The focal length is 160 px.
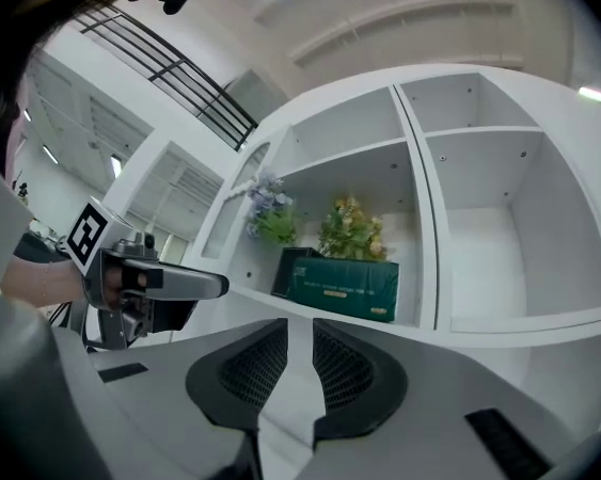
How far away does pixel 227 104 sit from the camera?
2.029m

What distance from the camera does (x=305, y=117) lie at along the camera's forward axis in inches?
21.72

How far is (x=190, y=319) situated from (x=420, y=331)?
27.54 inches

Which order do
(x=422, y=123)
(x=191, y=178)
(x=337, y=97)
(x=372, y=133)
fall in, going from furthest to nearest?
(x=191, y=178) → (x=337, y=97) → (x=372, y=133) → (x=422, y=123)

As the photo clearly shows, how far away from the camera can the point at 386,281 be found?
185 mm

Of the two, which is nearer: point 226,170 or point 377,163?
point 377,163

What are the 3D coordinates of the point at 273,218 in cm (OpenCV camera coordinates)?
(-6.3, -5.1, 37.3)

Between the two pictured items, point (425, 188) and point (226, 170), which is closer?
point (425, 188)

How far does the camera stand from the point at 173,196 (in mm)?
2732

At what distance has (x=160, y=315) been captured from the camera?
6.05 inches

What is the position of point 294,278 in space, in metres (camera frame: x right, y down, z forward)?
(-0.011, 0.064, 0.261)

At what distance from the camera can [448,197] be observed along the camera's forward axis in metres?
0.314

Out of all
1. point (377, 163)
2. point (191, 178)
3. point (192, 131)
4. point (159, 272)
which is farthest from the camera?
point (191, 178)

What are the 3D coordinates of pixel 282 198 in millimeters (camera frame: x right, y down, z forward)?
(-46, -104, 401)

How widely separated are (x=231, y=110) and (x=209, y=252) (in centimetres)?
277.4

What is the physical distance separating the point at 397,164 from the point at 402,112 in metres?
0.135

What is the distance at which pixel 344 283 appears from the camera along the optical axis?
0.216m

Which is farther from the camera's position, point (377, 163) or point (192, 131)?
point (192, 131)

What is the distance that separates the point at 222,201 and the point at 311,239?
39.8 cm

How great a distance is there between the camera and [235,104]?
2.062 m

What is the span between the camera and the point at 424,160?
20.6cm

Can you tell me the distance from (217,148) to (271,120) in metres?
0.899

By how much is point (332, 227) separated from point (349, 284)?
0.706ft
